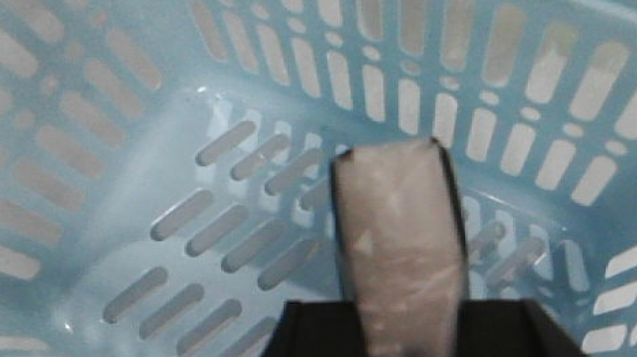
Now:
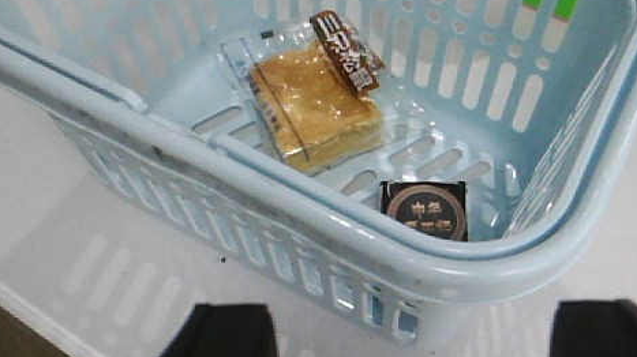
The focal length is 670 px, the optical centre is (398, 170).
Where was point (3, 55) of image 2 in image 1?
out of view
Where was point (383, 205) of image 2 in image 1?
hidden
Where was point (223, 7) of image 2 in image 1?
[166, 61]
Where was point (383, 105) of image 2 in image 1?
hidden
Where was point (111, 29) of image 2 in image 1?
[3, 163]
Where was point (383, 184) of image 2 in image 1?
hidden
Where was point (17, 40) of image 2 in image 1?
out of view
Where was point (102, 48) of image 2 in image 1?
out of view
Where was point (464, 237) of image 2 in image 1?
out of view
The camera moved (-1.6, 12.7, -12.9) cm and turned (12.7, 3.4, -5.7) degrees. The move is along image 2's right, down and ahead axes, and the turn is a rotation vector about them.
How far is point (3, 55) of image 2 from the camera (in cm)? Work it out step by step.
Same point in image 1: out of view, so can't triangulate
Depth by eye ≈ 26.8 cm
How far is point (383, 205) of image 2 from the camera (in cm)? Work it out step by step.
Same point in image 1: hidden, so can't triangulate
Depth by eye ≈ 41.4 cm
